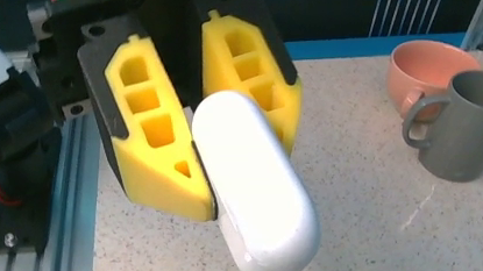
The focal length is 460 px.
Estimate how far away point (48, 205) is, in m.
0.530
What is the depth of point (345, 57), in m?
0.781
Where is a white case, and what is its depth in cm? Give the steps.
Position in the image: (256, 187)
Opposite edges: (217, 203), (293, 168)
Size in the image = sqrt((293 - 217)**2 + (203 - 168)**2) = 84 px
True size ~ 2.4 cm
Depth = focal length * true size / size in the image = 460 * 2.4 / 84 = 13.1 cm
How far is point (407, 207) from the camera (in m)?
0.537
